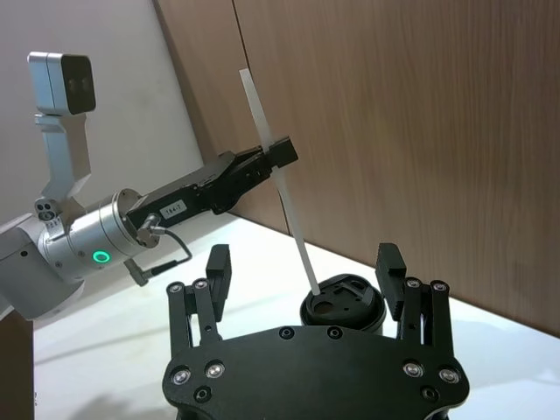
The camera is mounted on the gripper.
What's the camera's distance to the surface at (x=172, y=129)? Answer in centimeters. 95 cm.
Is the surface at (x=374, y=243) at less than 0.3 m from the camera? Nope.
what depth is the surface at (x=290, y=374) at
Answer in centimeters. 11 cm.
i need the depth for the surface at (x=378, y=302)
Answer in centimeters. 35 cm.
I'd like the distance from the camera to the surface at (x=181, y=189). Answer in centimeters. 27 cm.
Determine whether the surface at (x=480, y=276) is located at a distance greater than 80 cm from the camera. Nope.
